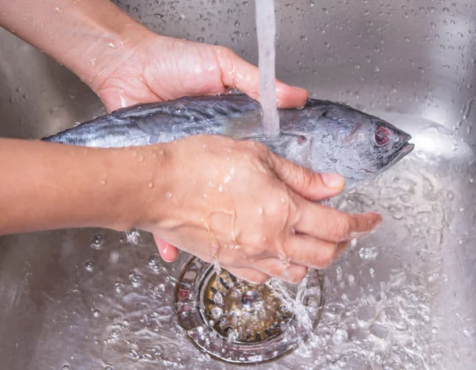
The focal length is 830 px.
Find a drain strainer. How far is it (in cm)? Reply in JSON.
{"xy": [243, 314], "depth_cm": 63.8}
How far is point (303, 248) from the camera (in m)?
0.517
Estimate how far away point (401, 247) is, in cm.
67.9
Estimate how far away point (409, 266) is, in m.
0.665
